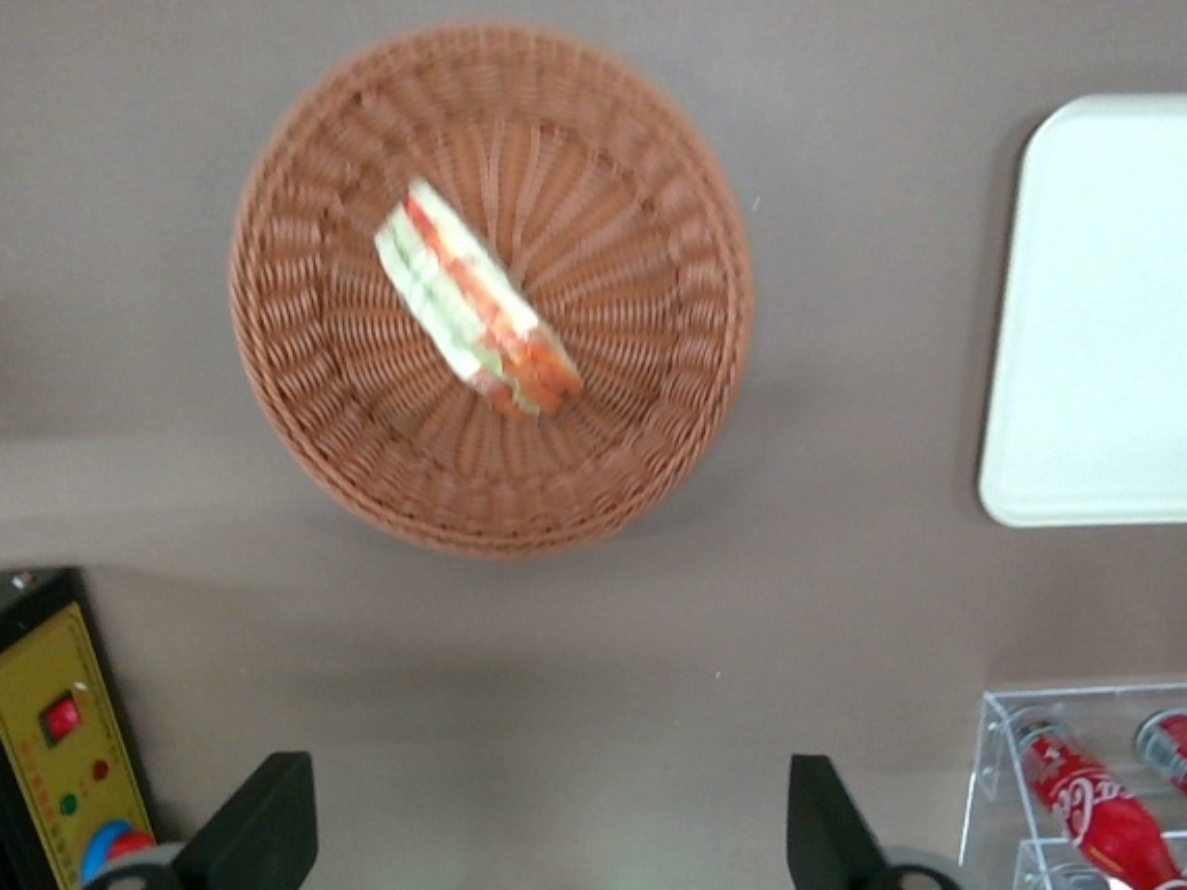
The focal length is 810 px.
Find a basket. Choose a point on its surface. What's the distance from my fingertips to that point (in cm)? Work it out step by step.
Where the fingertips would meet: at (558, 766), depth ≈ 16.3 cm
Basket: at (320, 436), depth ≈ 48.3 cm
Forward = object depth − fingertip depth = 48.3 − 16.3 = 32.0 cm
Right of the fingertips ≈ -16.7 cm
Down from the fingertips ≈ -9.6 cm
Total distance = √(forward² + right² + down²) = √(32.0² + (-16.7)² + (-9.6)²) = 37.4 cm
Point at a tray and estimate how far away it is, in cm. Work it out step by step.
Location: (1134, 312)
Opposite edges: (1126, 96), (1126, 523)
Size in the image = 523 − 96 = 427 px
True size ≈ 27.2 cm
Distance = focal length × true size ÷ size in the image = 810 × 27.2 ÷ 427 = 51.6 cm
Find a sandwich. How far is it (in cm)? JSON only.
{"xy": [478, 320], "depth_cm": 40.4}
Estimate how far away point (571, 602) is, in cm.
57.1
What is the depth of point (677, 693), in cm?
59.8
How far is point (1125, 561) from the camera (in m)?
0.571
